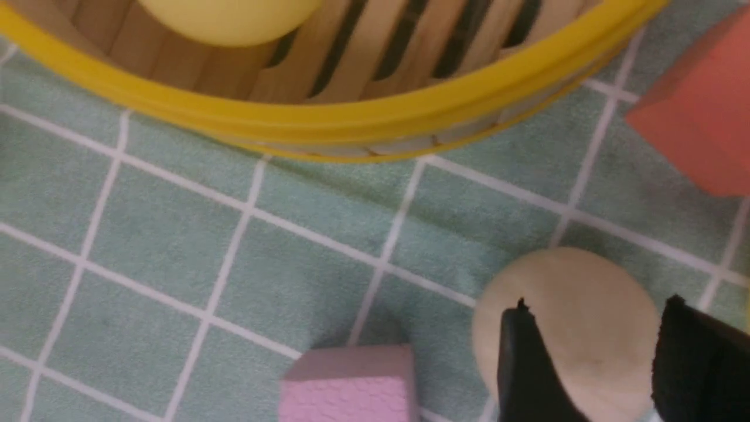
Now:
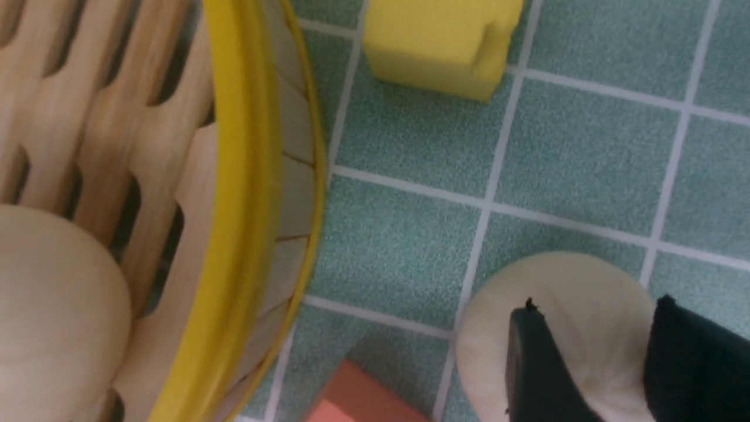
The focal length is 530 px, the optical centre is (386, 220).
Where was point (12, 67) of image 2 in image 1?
out of view
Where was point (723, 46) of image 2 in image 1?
out of view
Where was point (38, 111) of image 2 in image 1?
out of view
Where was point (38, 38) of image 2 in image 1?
out of view
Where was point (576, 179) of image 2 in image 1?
out of view
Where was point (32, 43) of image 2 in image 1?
out of view
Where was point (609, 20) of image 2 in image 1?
out of view
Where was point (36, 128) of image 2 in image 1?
out of view
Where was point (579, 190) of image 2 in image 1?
out of view
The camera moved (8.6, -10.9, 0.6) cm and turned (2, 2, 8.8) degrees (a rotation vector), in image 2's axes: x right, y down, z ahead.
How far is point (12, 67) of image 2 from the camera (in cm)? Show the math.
In image 1: out of view, so can't triangulate
Depth by eye ≈ 15.9 cm
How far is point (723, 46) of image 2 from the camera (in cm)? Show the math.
In image 1: out of view, so can't triangulate
Depth by eye ≈ 14.3 cm
